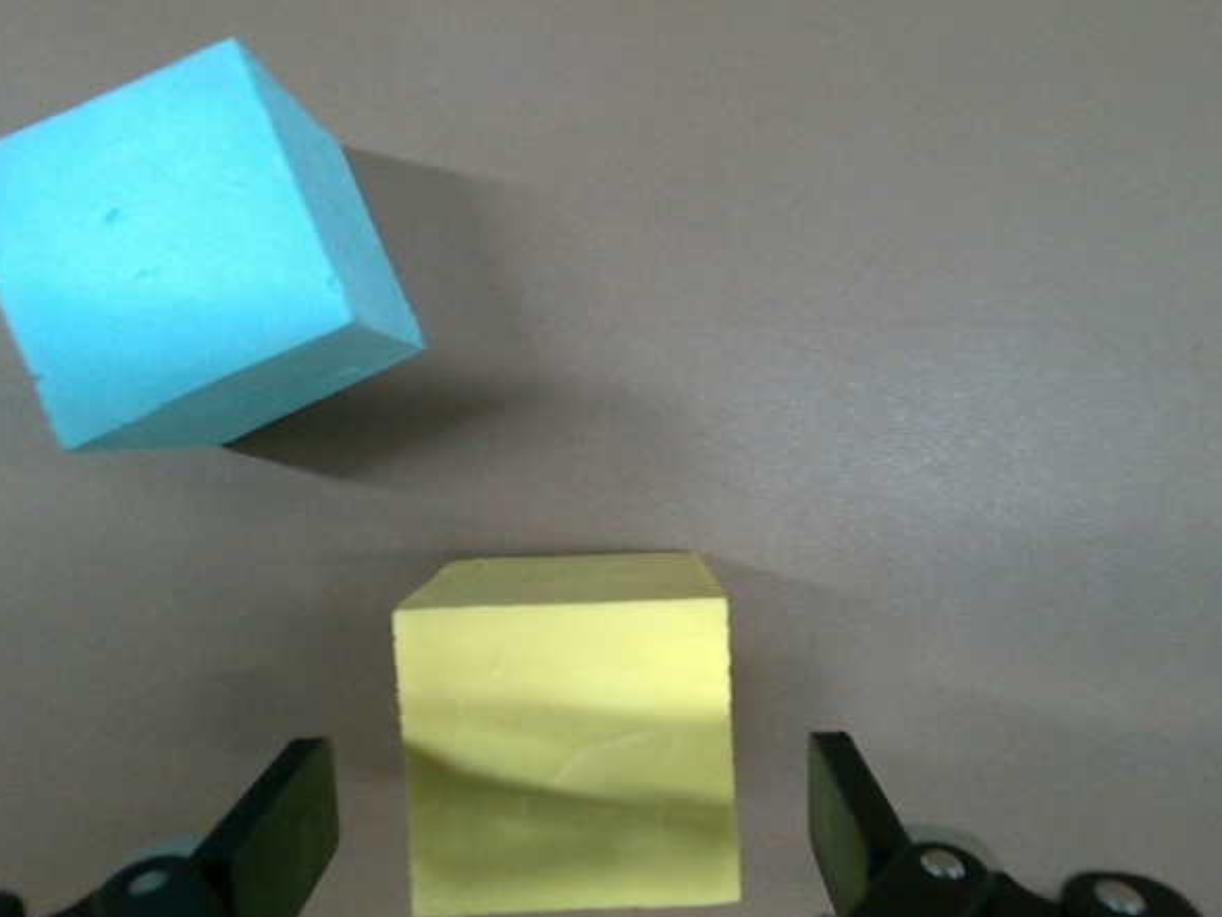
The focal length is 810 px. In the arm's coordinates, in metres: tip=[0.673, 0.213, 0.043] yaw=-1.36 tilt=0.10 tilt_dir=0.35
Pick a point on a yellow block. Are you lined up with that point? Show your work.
Yellow block: at (570, 751)
Where the gripper would land: (572, 745)
Gap right in the image ~ 0.001 m
Gap up in the image ~ 0.003 m
Image right, in the arm's axes = (cos(yaw), sin(yaw)) = (cos(-1.36), sin(-1.36)) = (0.209, -0.978)
Image up, in the arm's axes = (-sin(yaw), cos(yaw)) = (0.978, 0.209)
Move = gap right * image right + gap up * image up = 0.001 * (0.209, -0.978) + 0.003 * (0.978, 0.209) = (0.003, 0.000) m
New position = tip + move = (0.673, 0.213) + (0.003, 0.000) = (0.676, 0.213) m
Length of the move = sqrt(0.003**2 + 0.000**2) = 0.003 m
Lined up (within 0.02 m)? 0.003 < 0.02, so yes
